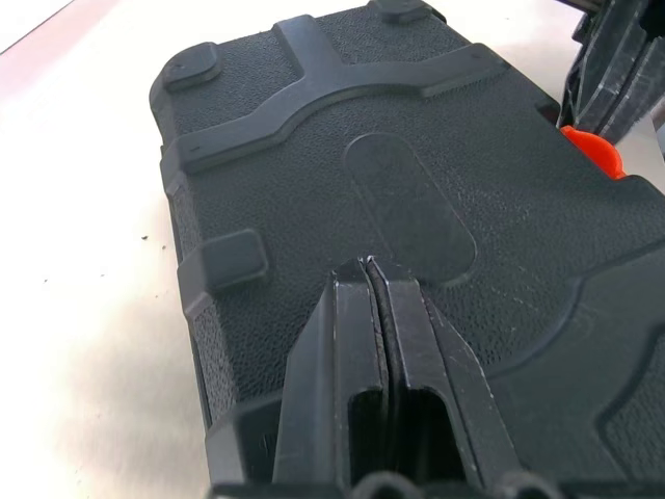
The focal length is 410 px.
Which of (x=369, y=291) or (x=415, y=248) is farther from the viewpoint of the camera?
(x=415, y=248)

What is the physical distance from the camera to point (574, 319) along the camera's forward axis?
97mm

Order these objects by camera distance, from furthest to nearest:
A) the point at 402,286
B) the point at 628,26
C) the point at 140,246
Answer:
the point at 140,246 → the point at 628,26 → the point at 402,286

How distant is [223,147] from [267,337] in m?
0.07

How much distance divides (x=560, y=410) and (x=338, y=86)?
0.389ft

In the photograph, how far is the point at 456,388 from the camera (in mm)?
61

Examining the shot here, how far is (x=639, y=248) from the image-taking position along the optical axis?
10.4cm

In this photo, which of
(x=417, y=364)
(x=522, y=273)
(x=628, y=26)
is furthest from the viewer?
(x=628, y=26)

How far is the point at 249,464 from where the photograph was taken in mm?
77

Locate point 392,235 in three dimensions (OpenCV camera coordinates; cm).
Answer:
(1.7, -0.4, 11.6)

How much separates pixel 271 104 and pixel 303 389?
0.11m

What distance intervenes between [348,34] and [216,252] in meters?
0.11

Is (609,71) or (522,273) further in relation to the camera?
(609,71)

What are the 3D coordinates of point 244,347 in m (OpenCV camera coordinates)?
(-0.022, 0.024, 0.102)

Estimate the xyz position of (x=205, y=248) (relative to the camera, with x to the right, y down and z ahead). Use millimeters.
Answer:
(-36, 0, 116)

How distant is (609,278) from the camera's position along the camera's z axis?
100 mm

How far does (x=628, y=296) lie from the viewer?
0.319ft

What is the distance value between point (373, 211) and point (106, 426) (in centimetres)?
12.1

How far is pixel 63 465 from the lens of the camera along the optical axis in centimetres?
13.8

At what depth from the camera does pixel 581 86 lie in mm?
129

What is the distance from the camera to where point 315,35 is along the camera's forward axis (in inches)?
6.50
